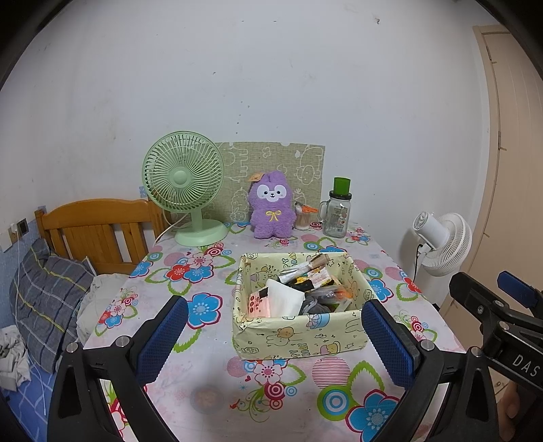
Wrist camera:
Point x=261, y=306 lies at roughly 306 millimetres from the camera.
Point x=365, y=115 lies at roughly 615 millimetres from the camera.
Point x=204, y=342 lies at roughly 295 millimetres from the camera.
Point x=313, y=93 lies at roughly 576 millimetres from the camera.
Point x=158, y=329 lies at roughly 73 millimetres from the camera.
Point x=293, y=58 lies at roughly 513 millimetres from the camera.
